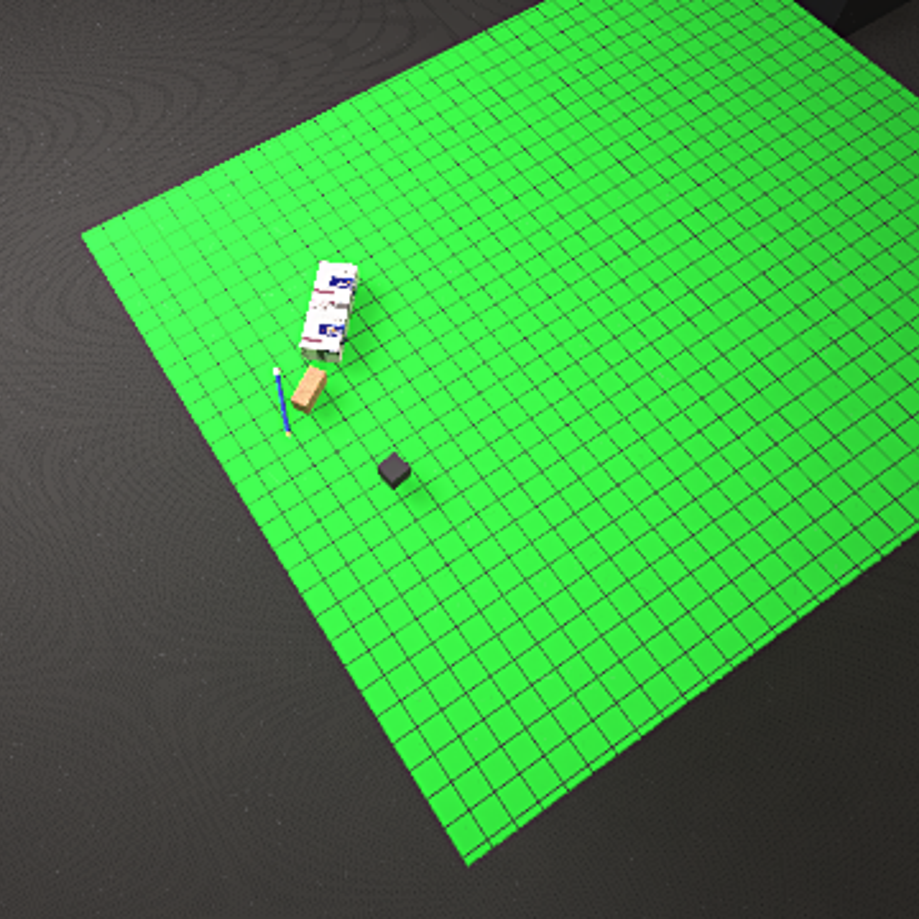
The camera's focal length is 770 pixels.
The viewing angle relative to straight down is 23 degrees.
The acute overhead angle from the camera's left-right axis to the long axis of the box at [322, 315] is 83 degrees.
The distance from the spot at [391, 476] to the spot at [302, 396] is 18.7 centimetres.
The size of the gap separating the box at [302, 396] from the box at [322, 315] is 2.6 centimetres.
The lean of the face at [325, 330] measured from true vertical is 90 degrees.
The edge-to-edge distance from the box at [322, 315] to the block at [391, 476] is 18.5 centimetres.
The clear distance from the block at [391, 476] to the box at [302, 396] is 14.4 centimetres.
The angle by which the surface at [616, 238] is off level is 0 degrees.
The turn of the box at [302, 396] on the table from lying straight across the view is 67 degrees.
